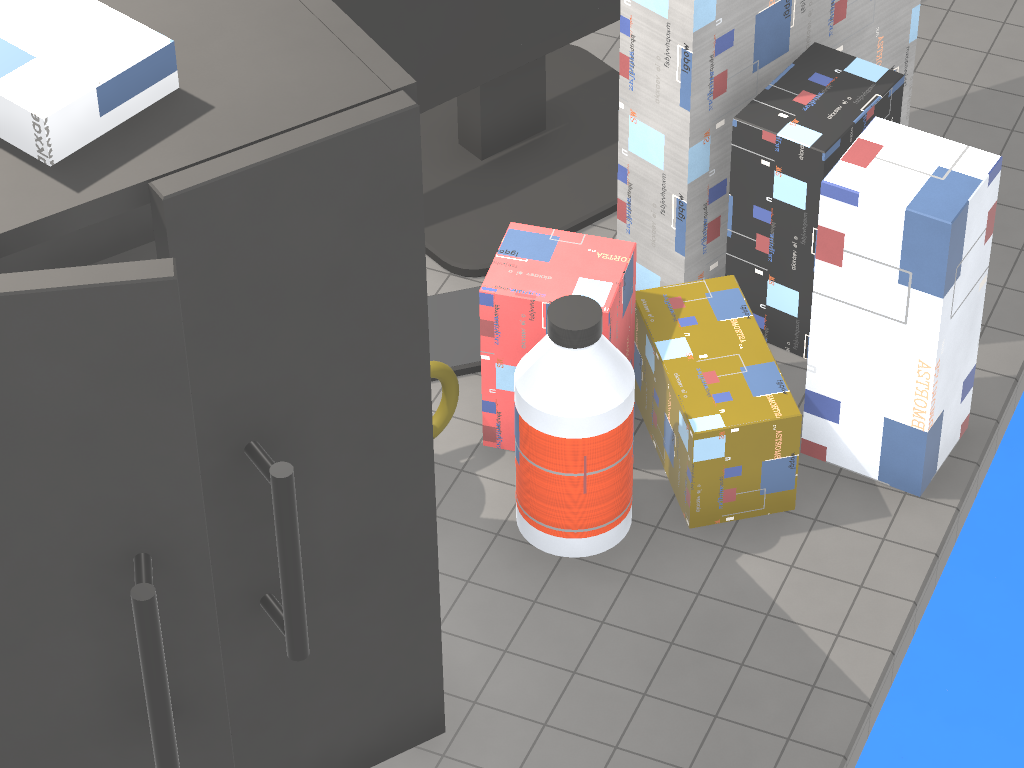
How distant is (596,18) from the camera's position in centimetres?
183.2

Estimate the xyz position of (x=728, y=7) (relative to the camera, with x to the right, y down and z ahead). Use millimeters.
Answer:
(125, -217, 1610)

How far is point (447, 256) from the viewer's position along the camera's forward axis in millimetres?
1773

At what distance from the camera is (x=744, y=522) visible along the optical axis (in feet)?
5.256

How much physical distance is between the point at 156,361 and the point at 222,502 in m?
0.151

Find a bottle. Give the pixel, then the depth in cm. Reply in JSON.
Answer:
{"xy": [574, 435], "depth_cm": 152.1}

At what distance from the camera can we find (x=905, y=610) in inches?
60.95

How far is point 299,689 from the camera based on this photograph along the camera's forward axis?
1.395 metres

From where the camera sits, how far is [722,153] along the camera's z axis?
1.680m

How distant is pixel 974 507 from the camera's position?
2.660 m

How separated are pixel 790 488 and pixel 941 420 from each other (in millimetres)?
95

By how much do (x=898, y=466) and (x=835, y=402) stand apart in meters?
0.052

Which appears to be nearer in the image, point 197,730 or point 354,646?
point 197,730

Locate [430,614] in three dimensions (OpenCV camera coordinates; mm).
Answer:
(-41, 117, 1417)

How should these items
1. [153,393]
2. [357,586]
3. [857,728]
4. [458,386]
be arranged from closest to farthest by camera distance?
[153,393], [357,586], [857,728], [458,386]

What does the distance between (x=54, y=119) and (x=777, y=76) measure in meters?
0.627

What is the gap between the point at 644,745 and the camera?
147.6 centimetres

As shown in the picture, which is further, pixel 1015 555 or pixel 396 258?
pixel 1015 555
